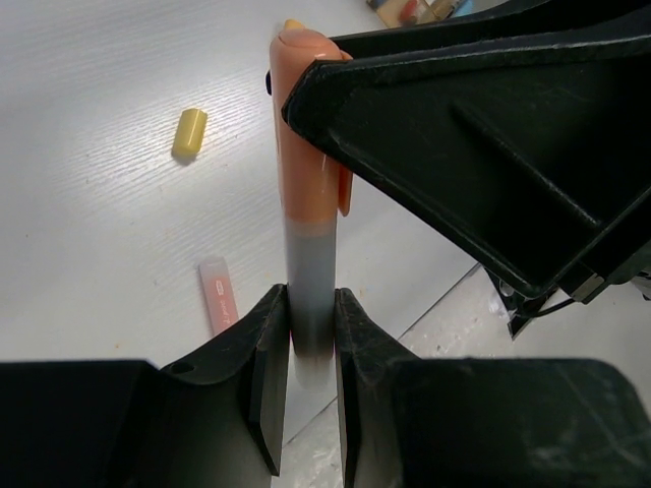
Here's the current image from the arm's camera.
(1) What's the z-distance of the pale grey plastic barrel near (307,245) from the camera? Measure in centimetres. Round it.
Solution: 11 centimetres
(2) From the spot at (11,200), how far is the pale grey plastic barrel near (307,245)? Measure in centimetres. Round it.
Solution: 29 centimetres
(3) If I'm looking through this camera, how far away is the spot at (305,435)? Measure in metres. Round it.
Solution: 0.37 metres
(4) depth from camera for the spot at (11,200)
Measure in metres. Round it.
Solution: 0.29 metres
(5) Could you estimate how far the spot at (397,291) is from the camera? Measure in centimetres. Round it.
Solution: 45 centimetres
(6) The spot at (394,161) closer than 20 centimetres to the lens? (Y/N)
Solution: Y
